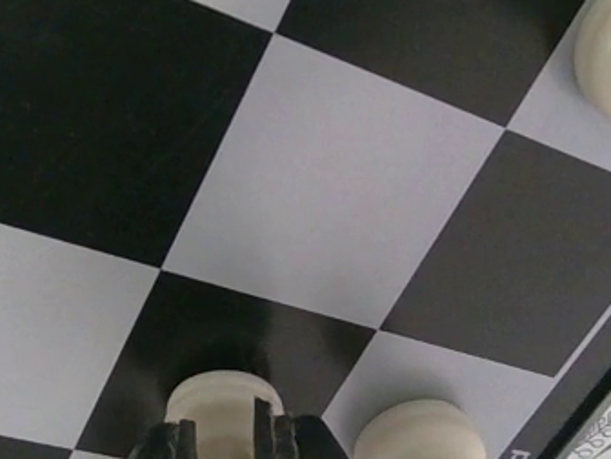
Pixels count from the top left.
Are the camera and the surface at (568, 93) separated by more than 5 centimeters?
yes
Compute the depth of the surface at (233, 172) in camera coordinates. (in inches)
Its depth is about 3.5 inches.
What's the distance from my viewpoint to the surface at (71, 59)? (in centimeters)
It's roughly 7.8 centimeters from the lens.
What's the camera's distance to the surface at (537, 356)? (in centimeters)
11.8 centimeters from the camera.
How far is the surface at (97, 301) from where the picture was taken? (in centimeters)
That's 9.4 centimeters.
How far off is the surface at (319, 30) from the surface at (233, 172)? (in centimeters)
approx 1.9 centimeters
